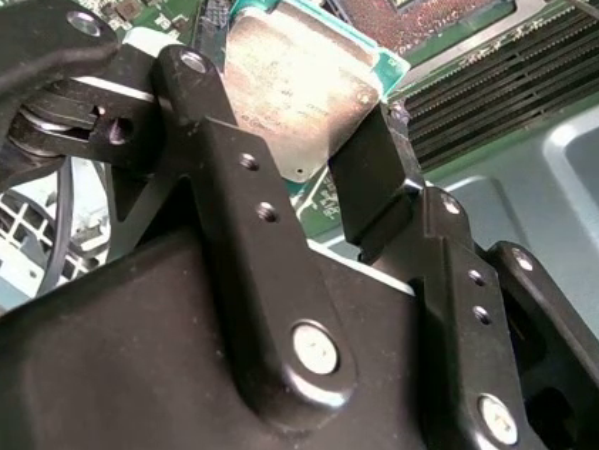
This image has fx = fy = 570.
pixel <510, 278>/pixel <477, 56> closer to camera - Pixel <510, 278>
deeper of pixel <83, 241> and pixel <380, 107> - Pixel <83, 241>
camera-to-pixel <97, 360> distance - 2.4 inches
